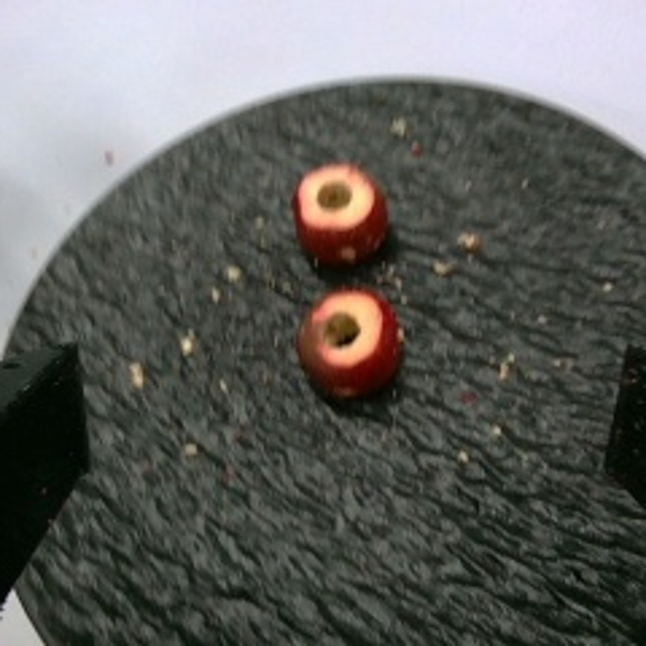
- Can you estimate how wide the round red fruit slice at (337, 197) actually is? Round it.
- 3 centimetres
